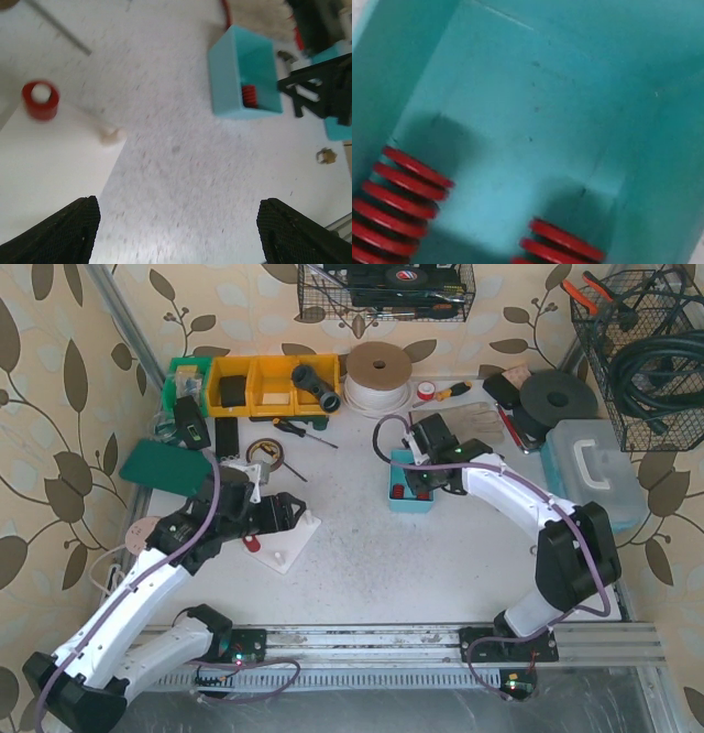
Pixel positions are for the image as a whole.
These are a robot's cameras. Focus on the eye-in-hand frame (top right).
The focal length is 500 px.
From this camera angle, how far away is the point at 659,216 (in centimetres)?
16.7

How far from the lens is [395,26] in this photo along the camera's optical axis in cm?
15.2

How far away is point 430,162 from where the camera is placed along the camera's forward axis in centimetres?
19.6

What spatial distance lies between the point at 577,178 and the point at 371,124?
8.3cm

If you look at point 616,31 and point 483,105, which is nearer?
point 616,31

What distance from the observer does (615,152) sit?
0.674 feet

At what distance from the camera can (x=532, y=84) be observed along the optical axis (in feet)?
0.669

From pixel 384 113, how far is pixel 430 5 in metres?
0.041

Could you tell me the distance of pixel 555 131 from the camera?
0.203 metres

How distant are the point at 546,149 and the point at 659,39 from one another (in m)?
0.059

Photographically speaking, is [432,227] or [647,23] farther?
[432,227]

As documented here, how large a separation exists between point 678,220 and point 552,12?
0.086 m

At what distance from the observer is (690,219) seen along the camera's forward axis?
0.483ft

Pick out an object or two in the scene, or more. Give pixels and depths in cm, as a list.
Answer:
- teal bin (458,1): 20.2 cm

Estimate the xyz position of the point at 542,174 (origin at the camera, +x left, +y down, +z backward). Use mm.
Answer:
(-6, 17, -201)

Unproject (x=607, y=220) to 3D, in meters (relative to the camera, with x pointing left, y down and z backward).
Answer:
(-0.031, 0.035, -0.201)

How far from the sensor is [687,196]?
0.157 meters
